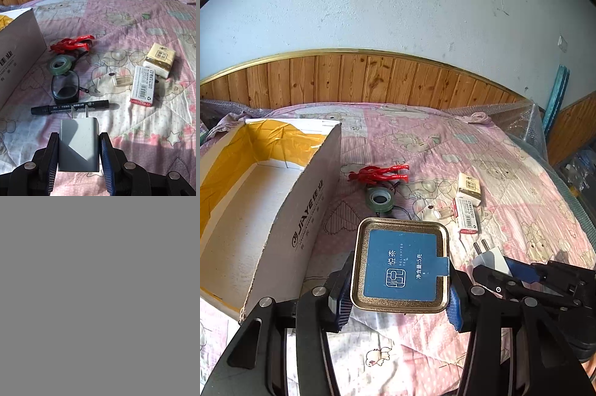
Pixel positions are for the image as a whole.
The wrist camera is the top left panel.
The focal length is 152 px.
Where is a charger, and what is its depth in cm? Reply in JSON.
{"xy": [78, 143], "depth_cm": 10.7}
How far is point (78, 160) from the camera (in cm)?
10.2
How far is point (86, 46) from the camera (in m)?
0.30
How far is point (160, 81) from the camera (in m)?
0.26
